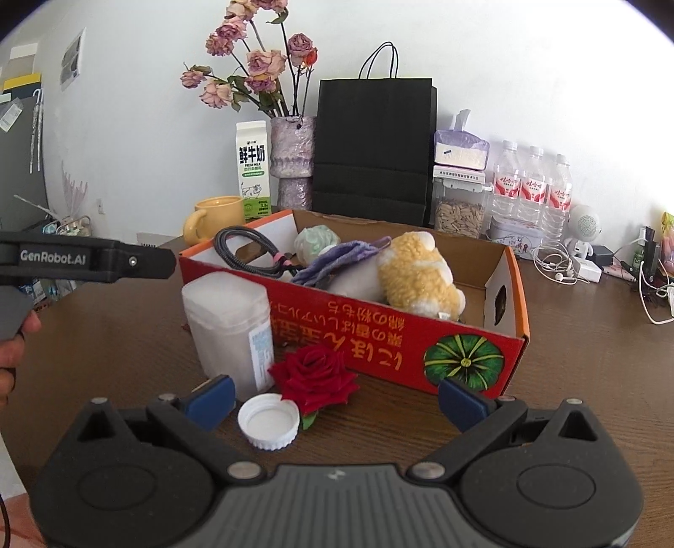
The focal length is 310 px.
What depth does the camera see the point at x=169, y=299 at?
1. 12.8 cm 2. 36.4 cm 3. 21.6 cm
2
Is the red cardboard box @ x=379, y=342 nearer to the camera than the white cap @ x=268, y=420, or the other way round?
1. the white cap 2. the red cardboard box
1
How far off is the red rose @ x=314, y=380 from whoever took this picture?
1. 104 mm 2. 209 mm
2
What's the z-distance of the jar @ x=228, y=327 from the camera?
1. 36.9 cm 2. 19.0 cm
2
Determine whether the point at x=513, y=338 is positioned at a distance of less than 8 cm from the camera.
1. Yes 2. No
2
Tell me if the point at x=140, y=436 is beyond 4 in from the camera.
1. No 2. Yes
1
